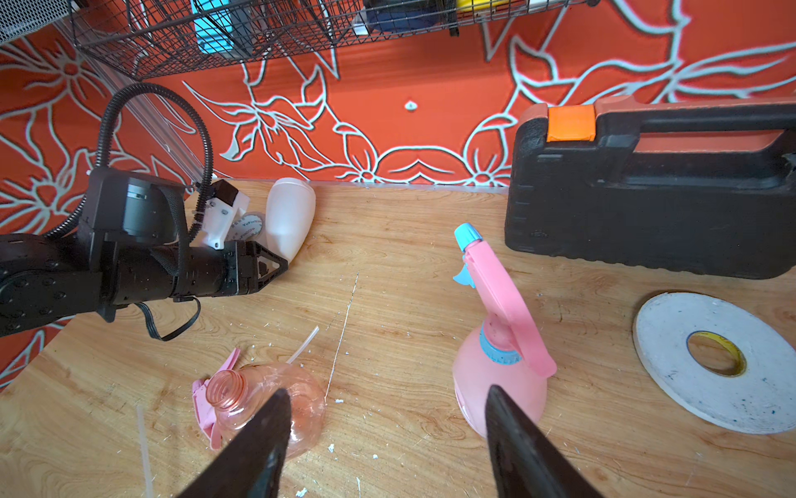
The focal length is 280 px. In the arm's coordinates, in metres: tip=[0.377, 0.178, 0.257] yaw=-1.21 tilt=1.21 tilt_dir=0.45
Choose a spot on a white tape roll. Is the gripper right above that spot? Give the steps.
White tape roll: at (710, 357)
Where the gripper would land: (444, 476)
Offset right in the image: about 0.269 m
Offset up in the image: about 0.083 m
Image right, in the arm's axes = (cos(yaw), sin(yaw)) = (cos(-1.21), sin(-1.21)) = (0.353, -0.936)
Image up, in the arm's axes = (-sin(yaw), cos(yaw)) = (0.936, 0.353)
Move = offset right * image right + offset up * image up = 0.269 * (0.353, -0.936) + 0.083 * (0.936, 0.353) = (0.173, -0.222) m
Goal = tip + move = (0.377, 0.178) + (0.173, -0.222) = (0.550, -0.044) m
Distance to move = sqrt(0.173^2 + (-0.222)^2) = 0.281 m
Lined up (within 0.02 m)? 0.281 >= 0.02, so no
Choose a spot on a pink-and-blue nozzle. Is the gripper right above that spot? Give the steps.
Pink-and-blue nozzle: at (495, 293)
Where the gripper would land: (444, 476)
Offset right in the image: about 0.051 m
Offset up in the image: about 0.063 m
Image right, in the arm's axes = (cos(yaw), sin(yaw)) = (cos(-1.21), sin(-1.21)) = (0.353, -0.936)
Image up, in the arm's axes = (-sin(yaw), cos(yaw)) = (0.936, 0.353)
Move = offset right * image right + offset up * image up = 0.051 * (0.353, -0.936) + 0.063 * (0.936, 0.353) = (0.077, -0.025) m
Goal = tip + move = (0.377, 0.178) + (0.077, -0.025) = (0.454, 0.153) m
Distance to move = sqrt(0.077^2 + (-0.025)^2) = 0.081 m
Lined up (within 0.02 m)? 0.081 >= 0.02, so no
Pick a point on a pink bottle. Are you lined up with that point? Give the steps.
Pink bottle: at (477, 378)
Where the gripper would land: (444, 476)
Offset right in the image: about 0.039 m
Offset up in the image: about 0.048 m
Image right, in the arm's axes = (cos(yaw), sin(yaw)) = (cos(-1.21), sin(-1.21)) = (0.353, -0.936)
Image up, in the arm's axes = (-sin(yaw), cos(yaw)) = (0.936, 0.353)
Move = offset right * image right + offset up * image up = 0.039 * (0.353, -0.936) + 0.048 * (0.936, 0.353) = (0.059, -0.020) m
Goal = tip + move = (0.377, 0.178) + (0.059, -0.020) = (0.436, 0.158) m
Distance to move = sqrt(0.059^2 + (-0.020)^2) = 0.062 m
Lined up (within 0.02 m)? 0.062 >= 0.02, so no
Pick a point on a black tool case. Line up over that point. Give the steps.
Black tool case: at (646, 193)
Where the gripper would land: (444, 476)
Offset right in the image: about 0.210 m
Offset up in the image: about 0.174 m
Image right, in the arm's axes = (cos(yaw), sin(yaw)) = (cos(-1.21), sin(-1.21)) = (0.353, -0.936)
Image up, in the arm's axes = (-sin(yaw), cos(yaw)) = (0.936, 0.353)
Move = offset right * image right + offset up * image up = 0.210 * (0.353, -0.936) + 0.174 * (0.936, 0.353) = (0.237, -0.135) m
Goal = tip + move = (0.377, 0.178) + (0.237, -0.135) = (0.614, 0.043) m
Distance to move = sqrt(0.237^2 + (-0.135)^2) = 0.273 m
Already lined up (within 0.02 m)? 0.273 >= 0.02, so no
